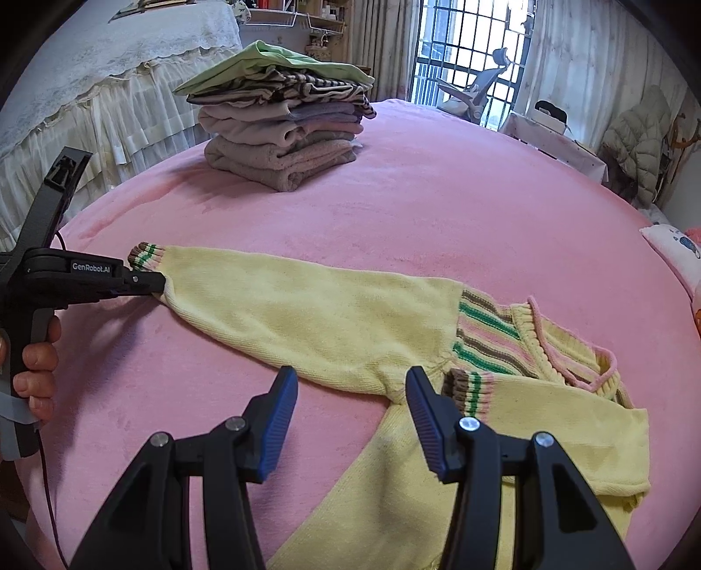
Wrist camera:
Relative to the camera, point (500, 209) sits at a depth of 15 inches.
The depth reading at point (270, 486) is 5 inches.
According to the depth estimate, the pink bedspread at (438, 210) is 14 inches from the camera.
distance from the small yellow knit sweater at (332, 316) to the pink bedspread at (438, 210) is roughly 9 inches
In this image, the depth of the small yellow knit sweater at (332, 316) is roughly 8 inches.
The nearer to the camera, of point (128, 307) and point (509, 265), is point (128, 307).
